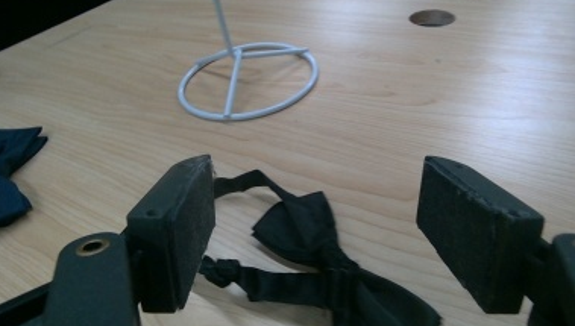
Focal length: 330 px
Using depth, how far is the spot at pixel (210, 78) from the spot at pixel (519, 211)? Give it in centimeters. Round it. Answer: 31 centimetres
If I'm looking through this camera, how far away is the spot at pixel (519, 211)? Give it in centimeters. Round it. Answer: 7 centimetres
Which object has the greater depth, the spot at pixel (422, 134) or the spot at pixel (210, 78)? Answer: the spot at pixel (210, 78)
From where this photo was taken, how far away is the spot at pixel (41, 135)? Give it in centimeters. Round it. Answer: 30 centimetres
Given the spot at pixel (452, 62) and the spot at pixel (480, 203), return the one farther from the camera. Answer: the spot at pixel (452, 62)
Estimate depth: the spot at pixel (413, 244). Give it in centimeters. Round it. Answer: 18 centimetres
